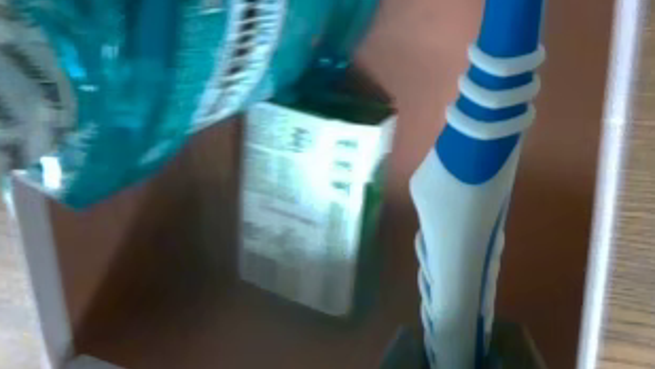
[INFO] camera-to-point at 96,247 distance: 28.2 centimetres.
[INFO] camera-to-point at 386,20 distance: 25.8 centimetres.
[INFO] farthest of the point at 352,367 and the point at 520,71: The point at 352,367.
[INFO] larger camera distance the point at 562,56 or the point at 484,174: The point at 562,56.
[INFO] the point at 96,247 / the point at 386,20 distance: 14.0 centimetres.
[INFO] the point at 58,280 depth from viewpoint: 27.0 centimetres.
